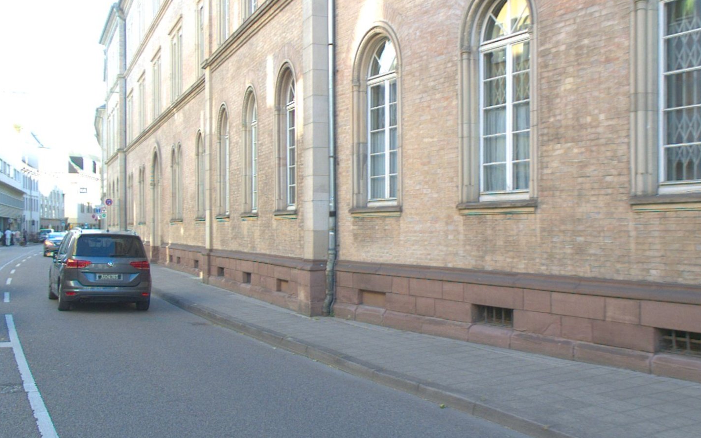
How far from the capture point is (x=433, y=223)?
11.5 meters

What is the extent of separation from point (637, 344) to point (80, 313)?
36.8ft

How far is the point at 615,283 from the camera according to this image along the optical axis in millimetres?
8593

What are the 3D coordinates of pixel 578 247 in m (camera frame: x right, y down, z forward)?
(2.65, 0.32, 9.04)

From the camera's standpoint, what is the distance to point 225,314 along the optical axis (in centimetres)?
1484

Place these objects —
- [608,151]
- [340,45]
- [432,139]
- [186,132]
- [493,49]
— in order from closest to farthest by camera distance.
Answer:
[608,151] → [493,49] → [432,139] → [340,45] → [186,132]

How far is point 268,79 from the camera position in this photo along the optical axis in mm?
16992

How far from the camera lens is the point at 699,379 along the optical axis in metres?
7.40

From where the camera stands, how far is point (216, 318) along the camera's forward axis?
1510cm

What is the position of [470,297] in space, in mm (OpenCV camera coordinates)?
(1629, 1012, 10662)

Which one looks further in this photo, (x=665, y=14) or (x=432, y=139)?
(x=432, y=139)

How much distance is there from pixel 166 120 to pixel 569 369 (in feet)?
88.2

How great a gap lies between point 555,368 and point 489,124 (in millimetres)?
3816

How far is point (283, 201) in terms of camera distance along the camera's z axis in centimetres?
1634

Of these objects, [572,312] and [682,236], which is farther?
[572,312]

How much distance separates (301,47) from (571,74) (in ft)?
22.6

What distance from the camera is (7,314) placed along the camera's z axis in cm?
1498

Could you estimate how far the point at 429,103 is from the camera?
11.6m

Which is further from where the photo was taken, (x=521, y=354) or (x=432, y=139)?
(x=432, y=139)

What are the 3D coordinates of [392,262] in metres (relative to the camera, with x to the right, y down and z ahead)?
(0.67, 0.65, 12.41)

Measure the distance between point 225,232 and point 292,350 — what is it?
33.3 feet

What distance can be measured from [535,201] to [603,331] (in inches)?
71.1

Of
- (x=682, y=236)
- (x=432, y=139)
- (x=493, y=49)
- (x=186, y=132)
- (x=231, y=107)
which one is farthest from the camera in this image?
(x=186, y=132)
